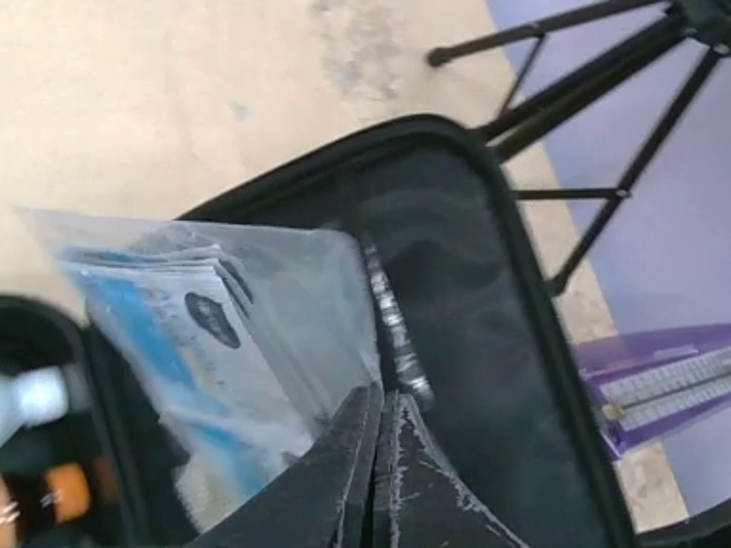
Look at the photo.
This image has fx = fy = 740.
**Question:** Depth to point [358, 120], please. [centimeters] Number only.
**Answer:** 65

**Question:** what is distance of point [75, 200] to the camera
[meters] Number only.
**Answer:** 0.50

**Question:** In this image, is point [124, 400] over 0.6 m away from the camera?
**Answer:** No.

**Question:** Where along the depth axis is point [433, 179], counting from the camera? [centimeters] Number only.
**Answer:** 30

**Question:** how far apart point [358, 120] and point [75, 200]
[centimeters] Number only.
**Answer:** 25

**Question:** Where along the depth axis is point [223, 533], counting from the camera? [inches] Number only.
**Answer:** 3

